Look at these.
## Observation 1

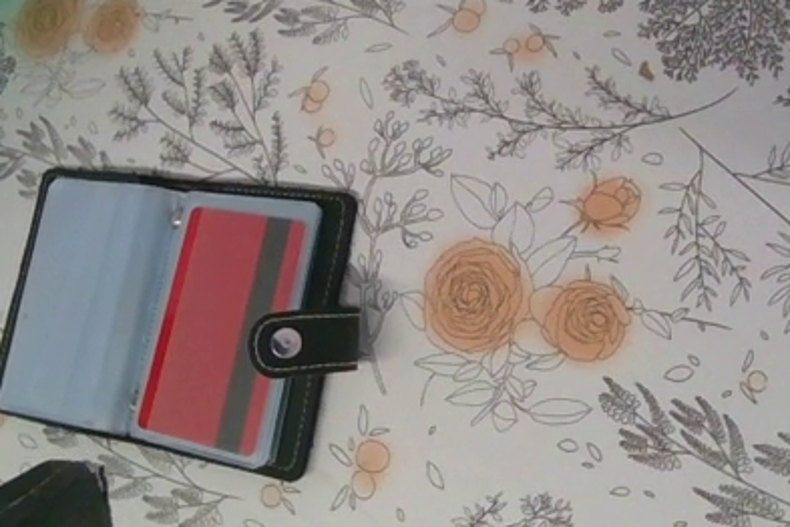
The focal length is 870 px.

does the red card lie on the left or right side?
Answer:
left
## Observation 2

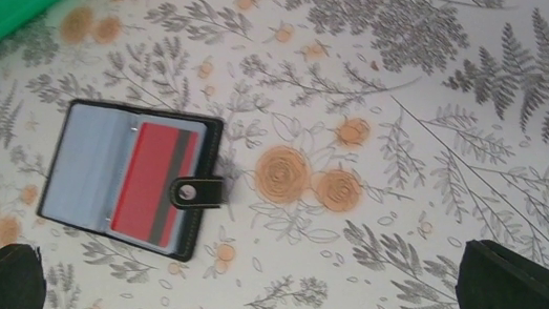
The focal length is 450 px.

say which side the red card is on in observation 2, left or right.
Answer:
left
